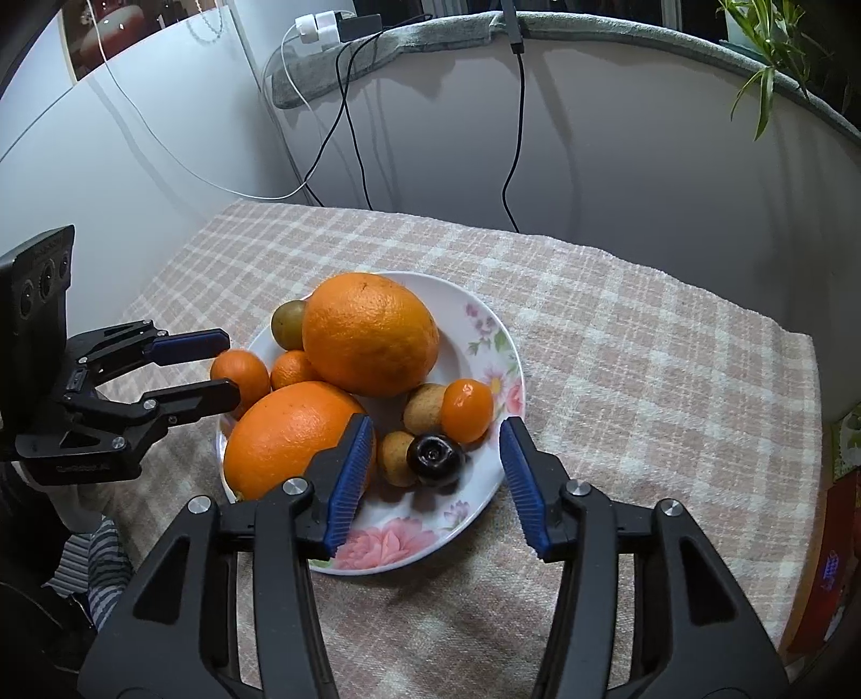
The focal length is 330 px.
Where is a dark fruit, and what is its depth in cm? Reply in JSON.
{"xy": [435, 457], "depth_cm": 12.8}
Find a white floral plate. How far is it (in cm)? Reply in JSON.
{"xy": [399, 525], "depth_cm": 12.9}
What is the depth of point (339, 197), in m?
0.59
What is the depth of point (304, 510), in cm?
7.1
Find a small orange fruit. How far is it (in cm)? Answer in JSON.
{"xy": [467, 399], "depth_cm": 14.0}
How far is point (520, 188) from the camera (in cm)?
38.8
